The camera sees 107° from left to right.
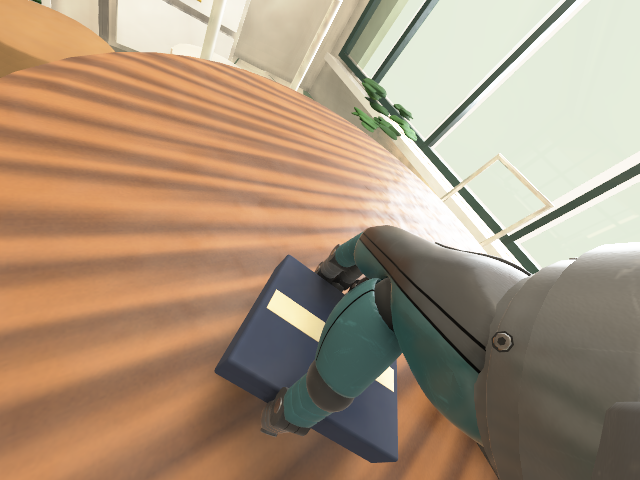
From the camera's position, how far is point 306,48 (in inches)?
110.32

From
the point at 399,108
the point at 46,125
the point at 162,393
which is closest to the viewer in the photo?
the point at 162,393

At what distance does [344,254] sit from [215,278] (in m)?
0.120

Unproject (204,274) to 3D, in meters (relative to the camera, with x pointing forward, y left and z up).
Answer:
(0.205, 0.100, -0.030)

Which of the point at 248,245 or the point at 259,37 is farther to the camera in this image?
the point at 259,37

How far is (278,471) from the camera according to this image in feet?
0.514

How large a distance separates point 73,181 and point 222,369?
0.195 metres

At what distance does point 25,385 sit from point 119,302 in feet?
0.174

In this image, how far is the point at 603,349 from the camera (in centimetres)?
3.1

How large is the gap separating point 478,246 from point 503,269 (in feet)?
2.749

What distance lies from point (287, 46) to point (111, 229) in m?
3.331

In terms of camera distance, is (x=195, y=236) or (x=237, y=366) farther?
(x=195, y=236)

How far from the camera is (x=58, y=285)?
0.149m

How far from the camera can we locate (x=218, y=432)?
0.151m

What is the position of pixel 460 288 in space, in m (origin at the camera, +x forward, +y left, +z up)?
(0.061, -0.036, -0.013)

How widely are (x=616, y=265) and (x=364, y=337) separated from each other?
0.064 m

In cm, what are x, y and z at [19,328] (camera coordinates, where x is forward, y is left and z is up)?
(13.0, 16.4, -4.8)

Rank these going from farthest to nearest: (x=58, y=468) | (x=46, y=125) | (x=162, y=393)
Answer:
(x=46, y=125)
(x=162, y=393)
(x=58, y=468)

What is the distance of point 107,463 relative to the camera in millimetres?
120

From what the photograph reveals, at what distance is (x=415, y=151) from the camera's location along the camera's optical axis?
7.069ft

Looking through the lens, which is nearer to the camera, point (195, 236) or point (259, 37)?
point (195, 236)

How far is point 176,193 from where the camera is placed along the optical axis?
237 millimetres

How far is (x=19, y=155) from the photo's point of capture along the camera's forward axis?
0.584 feet
